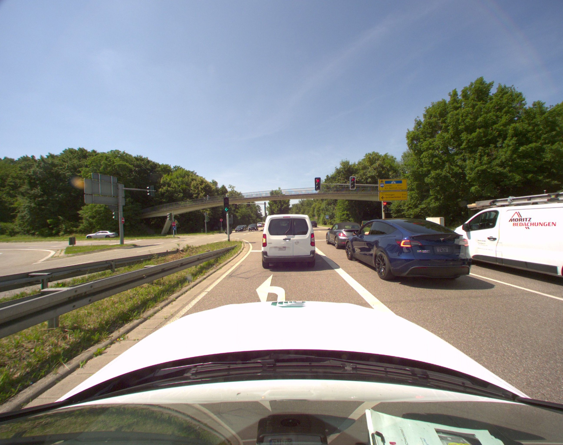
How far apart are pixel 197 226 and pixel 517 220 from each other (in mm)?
55188

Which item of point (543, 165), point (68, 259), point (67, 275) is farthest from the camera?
point (543, 165)

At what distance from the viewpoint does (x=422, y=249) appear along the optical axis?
4.73 meters

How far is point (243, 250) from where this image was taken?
11587mm

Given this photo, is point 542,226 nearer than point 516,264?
Yes

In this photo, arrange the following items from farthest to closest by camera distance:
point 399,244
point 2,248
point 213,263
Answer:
1. point 2,248
2. point 213,263
3. point 399,244

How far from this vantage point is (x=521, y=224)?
5.51 m

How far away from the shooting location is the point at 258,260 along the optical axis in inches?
333

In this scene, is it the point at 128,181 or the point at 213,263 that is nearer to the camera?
the point at 213,263

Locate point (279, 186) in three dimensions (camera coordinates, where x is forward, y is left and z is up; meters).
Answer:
(59.28, 1.72, 9.51)

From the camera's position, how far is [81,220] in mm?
49058

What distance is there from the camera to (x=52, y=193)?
151 feet

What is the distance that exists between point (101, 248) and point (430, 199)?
1241 inches

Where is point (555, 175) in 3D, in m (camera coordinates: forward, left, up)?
(17.97, -23.02, 3.87)

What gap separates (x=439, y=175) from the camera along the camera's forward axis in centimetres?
2058

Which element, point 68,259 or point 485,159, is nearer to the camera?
point 68,259

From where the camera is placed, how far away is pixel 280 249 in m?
6.70

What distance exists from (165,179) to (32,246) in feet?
96.2

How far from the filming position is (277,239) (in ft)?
22.0

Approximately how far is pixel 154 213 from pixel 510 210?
54871mm

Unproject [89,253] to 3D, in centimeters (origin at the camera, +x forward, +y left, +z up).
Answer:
(1540, 1435, -232)

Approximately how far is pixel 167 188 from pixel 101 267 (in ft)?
167

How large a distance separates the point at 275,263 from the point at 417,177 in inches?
933
